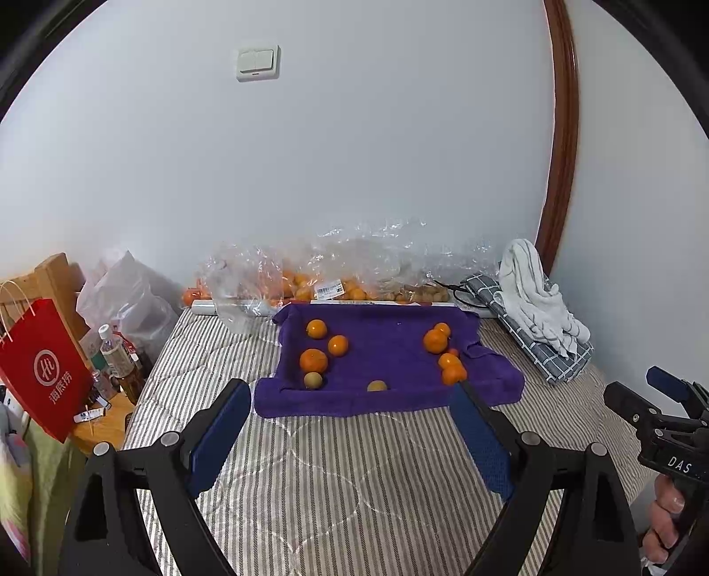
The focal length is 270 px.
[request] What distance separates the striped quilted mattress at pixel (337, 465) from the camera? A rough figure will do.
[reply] 282 mm.
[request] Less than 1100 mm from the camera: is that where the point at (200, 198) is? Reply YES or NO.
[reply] YES.
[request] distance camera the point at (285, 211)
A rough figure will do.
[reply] 556 mm.
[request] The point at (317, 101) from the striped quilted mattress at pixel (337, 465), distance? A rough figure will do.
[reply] 627 mm.
